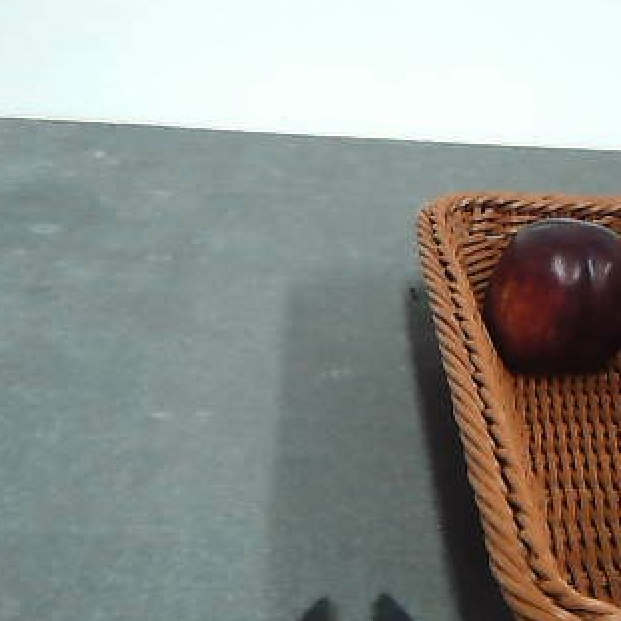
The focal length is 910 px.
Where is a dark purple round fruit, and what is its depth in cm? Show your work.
Pixel: (561, 289)
Edges: (558, 219), (558, 371)
Size in the image = 371 − 219 = 152 px
Real size ≈ 6.4 cm
Distance from the camera = focal length × real size ÷ size in the image = 910 × 6.4 ÷ 152 = 38.3 cm
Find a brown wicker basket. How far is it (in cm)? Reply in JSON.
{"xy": [595, 493], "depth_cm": 32.7}
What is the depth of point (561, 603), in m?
0.21
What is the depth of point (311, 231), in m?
0.55
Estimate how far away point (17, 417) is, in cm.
36.3
